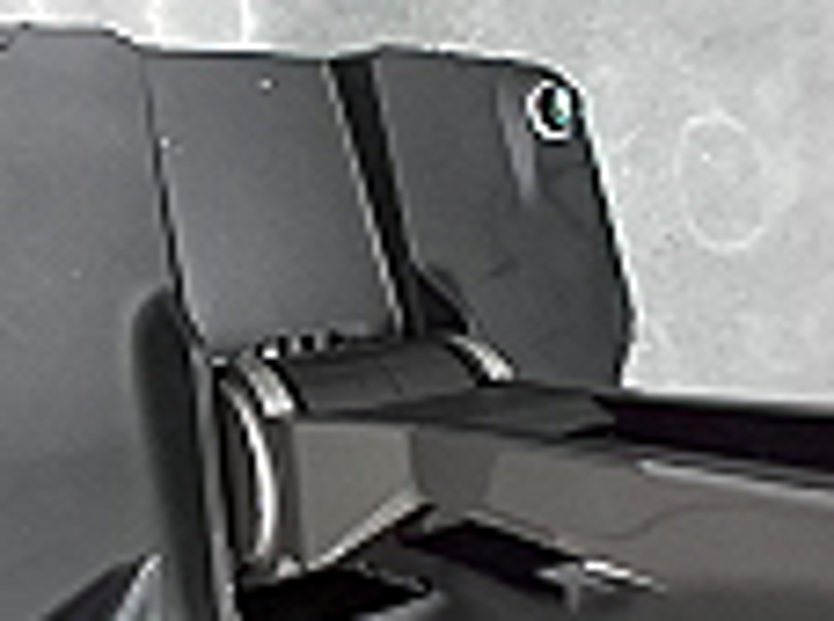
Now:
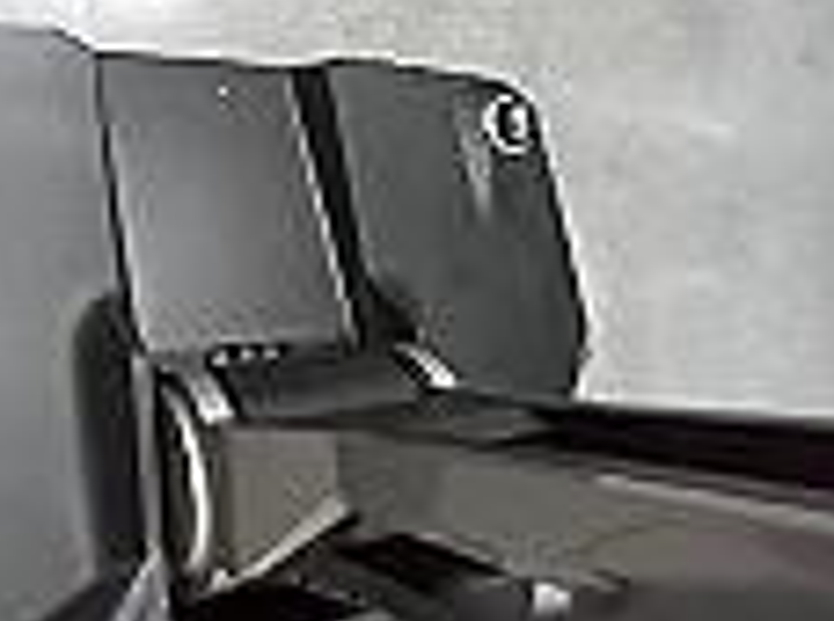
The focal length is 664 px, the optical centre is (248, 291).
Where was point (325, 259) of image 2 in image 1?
[369, 248]
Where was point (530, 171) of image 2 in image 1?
[573, 157]
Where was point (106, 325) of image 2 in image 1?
[164, 319]
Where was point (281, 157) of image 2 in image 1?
[325, 149]
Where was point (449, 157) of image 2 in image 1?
[493, 145]
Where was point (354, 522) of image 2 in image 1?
[425, 513]
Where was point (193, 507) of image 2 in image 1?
[259, 499]
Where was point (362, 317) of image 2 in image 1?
[406, 303]
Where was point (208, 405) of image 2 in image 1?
[268, 398]
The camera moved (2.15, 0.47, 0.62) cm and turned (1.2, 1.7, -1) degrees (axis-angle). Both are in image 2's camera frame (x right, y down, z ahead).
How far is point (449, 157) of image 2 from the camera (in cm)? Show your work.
In image 1: (493, 145)
Lens distortion: small
Corrected for the turn = (493, 145) rotated by (-1.2, -1.7, 1) degrees = (472, 165)
Parallax in x = 472 - 449 = 23 px
Pixels from centre = 472 - 248 = 224 px
Depth = (focal length * move right - pixels from centre * move ahead) / parallax = (664 * 2.15 - 224 * 0.62) / 23 = (1427.6 - 138.88) / 23 = 1288.72 / 23 = 56.0 cm
